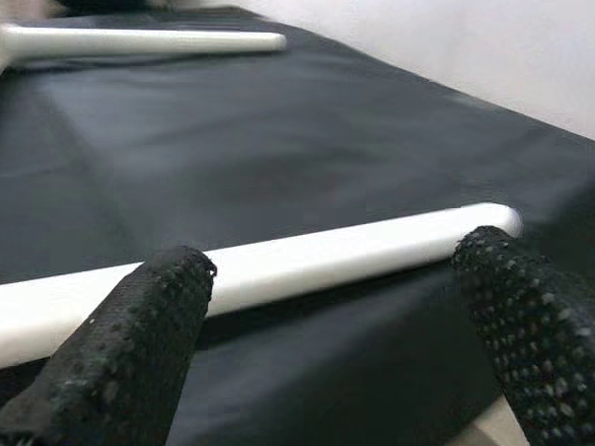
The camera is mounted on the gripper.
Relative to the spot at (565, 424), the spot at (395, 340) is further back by 15.6cm.
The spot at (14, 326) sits 16.9cm from the camera.
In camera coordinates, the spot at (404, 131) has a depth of 43.6cm.
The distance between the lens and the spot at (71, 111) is 44.7cm.
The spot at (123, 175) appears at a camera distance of 34.1cm.
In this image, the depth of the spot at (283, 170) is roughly 35.5cm.
